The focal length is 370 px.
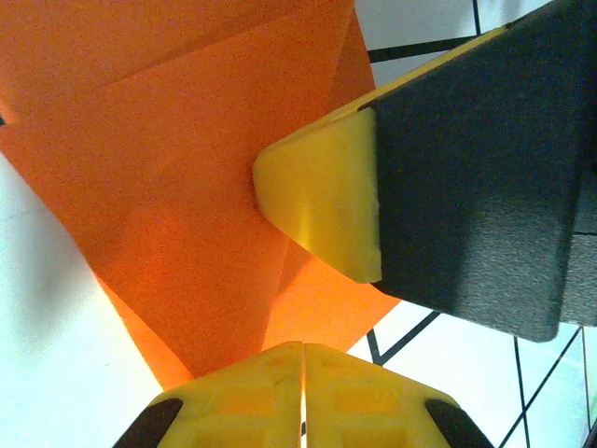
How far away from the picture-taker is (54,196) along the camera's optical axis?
70mm

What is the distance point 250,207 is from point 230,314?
1.08 inches

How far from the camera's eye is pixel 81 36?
0.07 metres

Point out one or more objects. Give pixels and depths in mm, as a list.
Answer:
- paper (177, 168): 83 mm

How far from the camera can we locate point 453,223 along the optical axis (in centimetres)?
6.3

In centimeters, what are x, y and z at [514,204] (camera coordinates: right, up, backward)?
(3.6, 0.4, -6.1)

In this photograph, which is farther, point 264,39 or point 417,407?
point 264,39

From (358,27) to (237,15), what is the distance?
0.140 ft

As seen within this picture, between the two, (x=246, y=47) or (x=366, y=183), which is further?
(x=246, y=47)

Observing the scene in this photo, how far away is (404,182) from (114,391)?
0.07 m

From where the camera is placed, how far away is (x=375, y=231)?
2.67 inches

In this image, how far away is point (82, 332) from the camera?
74 mm

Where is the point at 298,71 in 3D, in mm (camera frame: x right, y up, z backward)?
(0, 43, -101)

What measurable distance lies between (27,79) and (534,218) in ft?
0.30

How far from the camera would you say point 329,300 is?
113mm

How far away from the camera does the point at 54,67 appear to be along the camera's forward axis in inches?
2.69

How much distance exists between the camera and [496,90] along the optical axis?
55 mm
